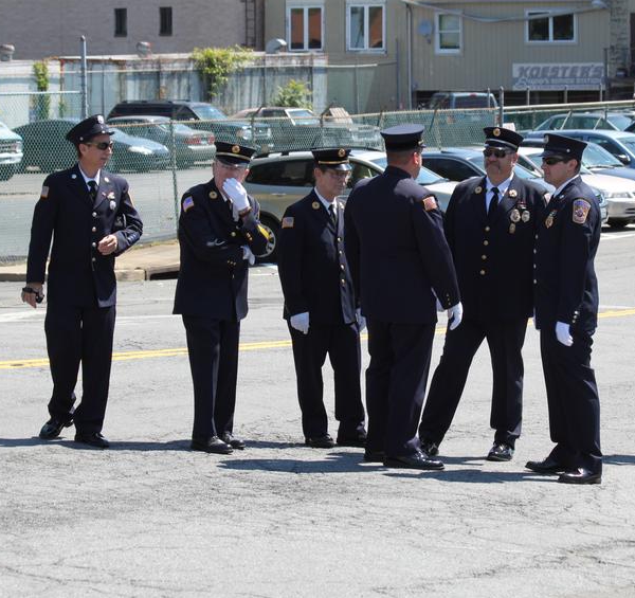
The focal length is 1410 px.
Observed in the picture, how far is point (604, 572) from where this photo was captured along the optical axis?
20.4ft

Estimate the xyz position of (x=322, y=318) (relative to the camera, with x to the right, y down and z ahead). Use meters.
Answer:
(0.03, 0.12, 8.84)

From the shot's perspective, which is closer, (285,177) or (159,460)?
(159,460)

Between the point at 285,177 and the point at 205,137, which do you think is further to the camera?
the point at 205,137

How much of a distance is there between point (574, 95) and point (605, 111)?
20501 millimetres

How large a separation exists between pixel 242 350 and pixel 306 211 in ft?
12.7

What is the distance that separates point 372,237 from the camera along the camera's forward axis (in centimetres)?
817

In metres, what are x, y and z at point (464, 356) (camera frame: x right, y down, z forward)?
(0.89, 0.35, 8.50)

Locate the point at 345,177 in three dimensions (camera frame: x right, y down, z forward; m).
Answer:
(0.18, -0.76, 8.81)

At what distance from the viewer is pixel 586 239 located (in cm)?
766

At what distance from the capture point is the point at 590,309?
7.81m

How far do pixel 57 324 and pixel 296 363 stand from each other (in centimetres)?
152

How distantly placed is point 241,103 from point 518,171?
28665 millimetres

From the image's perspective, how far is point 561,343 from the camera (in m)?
7.77

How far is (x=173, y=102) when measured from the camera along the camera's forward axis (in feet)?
141

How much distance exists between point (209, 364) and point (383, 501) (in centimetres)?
166

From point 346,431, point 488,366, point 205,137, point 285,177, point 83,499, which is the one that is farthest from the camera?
point 205,137

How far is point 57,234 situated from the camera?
348 inches

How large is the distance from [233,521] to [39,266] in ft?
8.72

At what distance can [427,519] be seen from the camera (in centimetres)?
705

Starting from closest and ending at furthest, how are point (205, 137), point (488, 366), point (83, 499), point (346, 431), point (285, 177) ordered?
point (83, 499)
point (346, 431)
point (488, 366)
point (285, 177)
point (205, 137)

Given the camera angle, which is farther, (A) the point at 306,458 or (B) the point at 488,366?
(B) the point at 488,366

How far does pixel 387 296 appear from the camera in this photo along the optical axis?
321 inches
